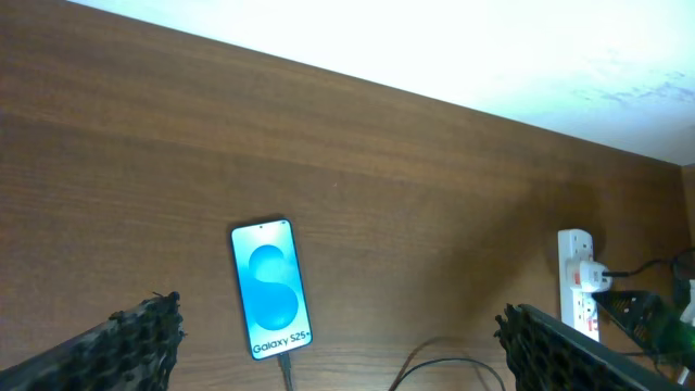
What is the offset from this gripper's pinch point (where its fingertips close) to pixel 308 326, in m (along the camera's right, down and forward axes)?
(-0.049, 0.128, 0.342)

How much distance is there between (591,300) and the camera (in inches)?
23.89

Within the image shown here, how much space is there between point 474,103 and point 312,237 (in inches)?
14.27

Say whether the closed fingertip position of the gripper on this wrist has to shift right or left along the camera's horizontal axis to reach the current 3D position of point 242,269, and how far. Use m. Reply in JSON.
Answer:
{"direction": "left", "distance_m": 0.126}

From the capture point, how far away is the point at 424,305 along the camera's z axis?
513mm

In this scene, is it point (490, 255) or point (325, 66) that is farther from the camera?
point (490, 255)

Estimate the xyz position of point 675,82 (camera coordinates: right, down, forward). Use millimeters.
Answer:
(467, -164, 499)

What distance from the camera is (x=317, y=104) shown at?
50.4 cm

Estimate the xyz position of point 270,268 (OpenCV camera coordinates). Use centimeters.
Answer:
(-9.6, 8.9, 43.2)

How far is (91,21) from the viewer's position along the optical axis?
0.411m

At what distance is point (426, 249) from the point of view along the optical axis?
1.744 feet

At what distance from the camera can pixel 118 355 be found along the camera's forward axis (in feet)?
0.245

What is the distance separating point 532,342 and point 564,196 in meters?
0.695

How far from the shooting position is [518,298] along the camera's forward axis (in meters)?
0.583

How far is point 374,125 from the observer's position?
0.534 meters

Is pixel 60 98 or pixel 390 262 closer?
pixel 60 98

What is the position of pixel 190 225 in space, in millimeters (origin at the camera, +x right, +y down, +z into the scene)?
(-187, 34, 414)

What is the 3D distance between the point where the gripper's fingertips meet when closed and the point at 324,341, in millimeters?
387

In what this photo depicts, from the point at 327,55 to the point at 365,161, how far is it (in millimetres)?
156

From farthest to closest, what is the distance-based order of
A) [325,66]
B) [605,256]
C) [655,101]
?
[605,256], [655,101], [325,66]

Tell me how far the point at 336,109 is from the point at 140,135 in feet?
0.834

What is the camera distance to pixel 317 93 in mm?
507

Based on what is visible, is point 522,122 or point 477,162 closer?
point 477,162

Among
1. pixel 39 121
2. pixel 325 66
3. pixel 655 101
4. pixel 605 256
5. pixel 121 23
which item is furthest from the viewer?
pixel 605 256

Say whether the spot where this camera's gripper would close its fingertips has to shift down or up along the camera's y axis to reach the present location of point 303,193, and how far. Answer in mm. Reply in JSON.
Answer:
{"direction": "up", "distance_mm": 37}

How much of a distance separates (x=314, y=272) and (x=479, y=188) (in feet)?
1.035

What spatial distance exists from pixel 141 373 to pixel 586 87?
25.08 inches
